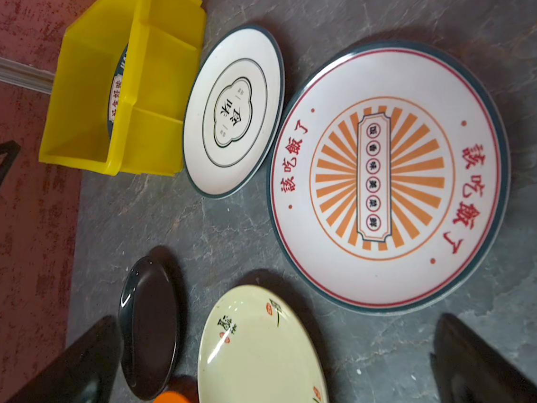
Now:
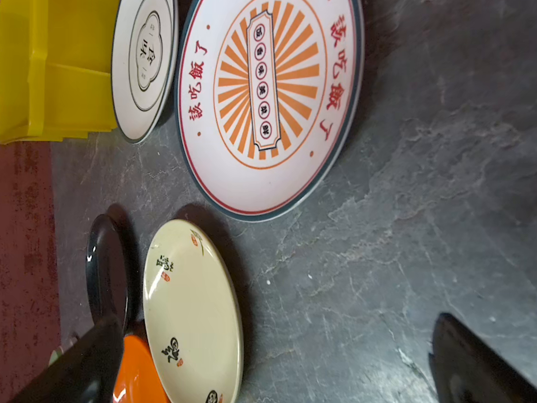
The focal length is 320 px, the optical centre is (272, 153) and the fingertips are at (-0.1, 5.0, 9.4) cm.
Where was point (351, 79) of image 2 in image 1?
[491, 207]
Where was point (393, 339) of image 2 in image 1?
out of view
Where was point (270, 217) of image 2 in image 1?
[379, 312]
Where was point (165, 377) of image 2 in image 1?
out of view
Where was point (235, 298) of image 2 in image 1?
[325, 384]
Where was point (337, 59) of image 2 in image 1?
[470, 181]
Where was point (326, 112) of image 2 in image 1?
[452, 226]
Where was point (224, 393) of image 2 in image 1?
out of view
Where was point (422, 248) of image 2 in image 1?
out of view
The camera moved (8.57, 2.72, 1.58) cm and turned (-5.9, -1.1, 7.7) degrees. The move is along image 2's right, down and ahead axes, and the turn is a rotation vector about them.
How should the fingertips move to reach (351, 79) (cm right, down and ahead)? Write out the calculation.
Same point in image 1: (491, 207)
Lens distortion: small
Corrected for the turn = (491, 207) rotated by (5.9, 1.1, -7.7) degrees = (502, 144)
Parallax in x = 502 − 351 = 151 px
Pixels from centre = 502 − 272 = 230 px
Depth = (focal length × move right − pixels from centre × move ahead) / parallax = (320 × 8.57 − 230 × 1.58) / 151 = (2742.4 − 363.4) / 151 = 2379 / 151 = 15.8 cm
Right of the camera ≈ 3.9 cm
Down from the camera ≈ -3.4 cm
From the fingertips = (right, down, depth) − fingertips = (3.9, -3.4, 15.8) − (-0.1, 5.0, 9.4) = (4.0, -8.4, 6.4) cm
Between the fingers? no
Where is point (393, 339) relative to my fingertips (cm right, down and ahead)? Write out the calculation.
Same point in image 1: out of view, so can't triangulate
Depth ≈ 15.8 cm
Right of the camera ≈ 6.0 cm
Down from the camera ≈ 8.6 cm
From the fingertips = (right, down, depth) − fingertips = (6.0, 8.6, 15.8) − (-0.1, 5.0, 9.4) = (6.1, 3.6, 6.4) cm
Between the fingers? no
